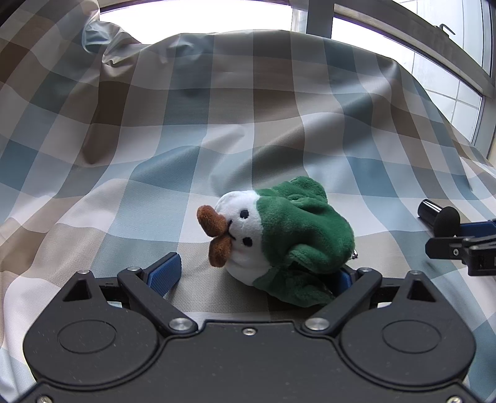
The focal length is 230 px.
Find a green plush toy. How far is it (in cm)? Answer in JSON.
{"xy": [279, 238], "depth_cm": 11.0}
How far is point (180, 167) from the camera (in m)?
0.232
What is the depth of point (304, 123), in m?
0.271
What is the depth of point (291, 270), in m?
0.115
